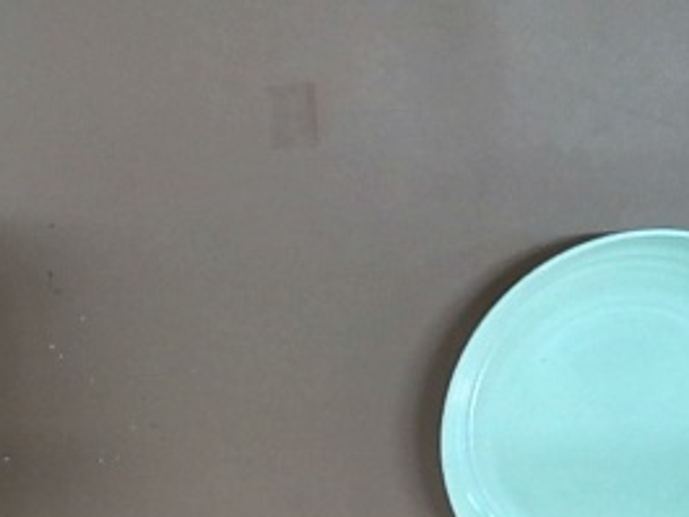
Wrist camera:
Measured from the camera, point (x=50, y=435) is 491 mm away.
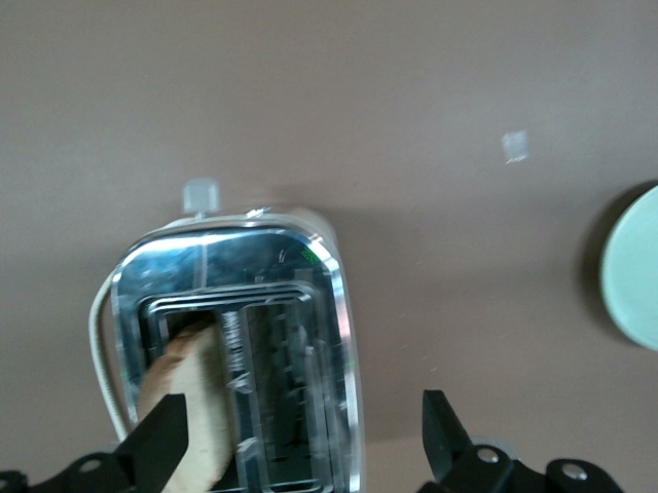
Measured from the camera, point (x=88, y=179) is 417 mm away.
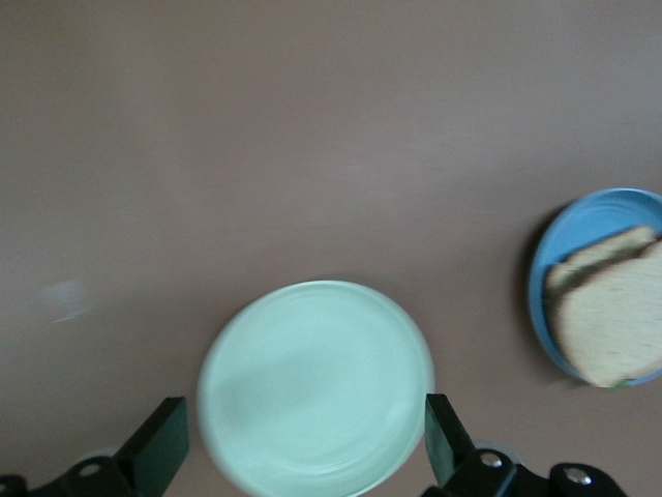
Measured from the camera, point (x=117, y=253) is 339 mm away.
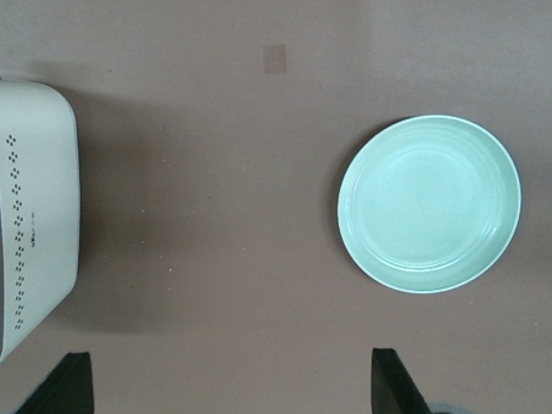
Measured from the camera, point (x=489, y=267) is 530 mm away.
